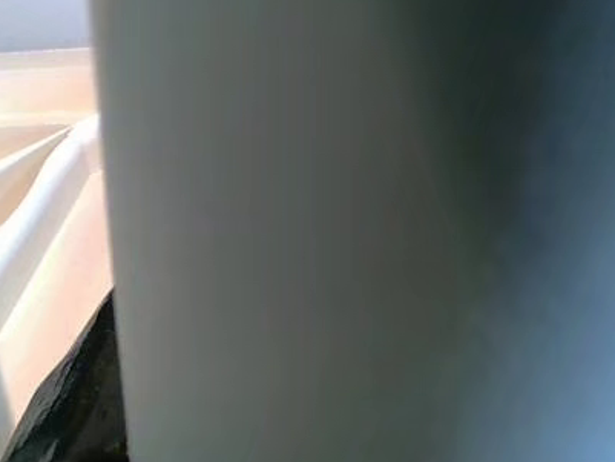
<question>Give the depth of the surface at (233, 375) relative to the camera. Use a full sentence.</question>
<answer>In camera coordinates, the surface at (233, 375) has a depth of 0.063 m.</answer>
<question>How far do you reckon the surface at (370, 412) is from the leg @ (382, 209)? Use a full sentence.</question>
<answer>Taking depth into account, the surface at (370, 412) and the leg @ (382, 209) are 0.021 m apart.</answer>
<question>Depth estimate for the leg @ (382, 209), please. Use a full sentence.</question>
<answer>Looking through the camera, the leg @ (382, 209) is about 0.055 m away.</answer>
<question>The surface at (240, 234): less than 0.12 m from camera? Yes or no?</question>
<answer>Yes</answer>
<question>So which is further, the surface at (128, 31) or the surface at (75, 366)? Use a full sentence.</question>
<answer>Of the surface at (128, 31) and the surface at (75, 366), the one with the larger depth is the surface at (75, 366).</answer>
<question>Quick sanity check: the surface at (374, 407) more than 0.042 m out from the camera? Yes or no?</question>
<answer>Yes</answer>
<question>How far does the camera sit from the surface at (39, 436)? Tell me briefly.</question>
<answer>The camera depth at the surface at (39, 436) is 0.061 m.</answer>
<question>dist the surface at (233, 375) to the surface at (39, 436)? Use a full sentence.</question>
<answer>Between the surface at (233, 375) and the surface at (39, 436), the distance is 0.020 m.</answer>
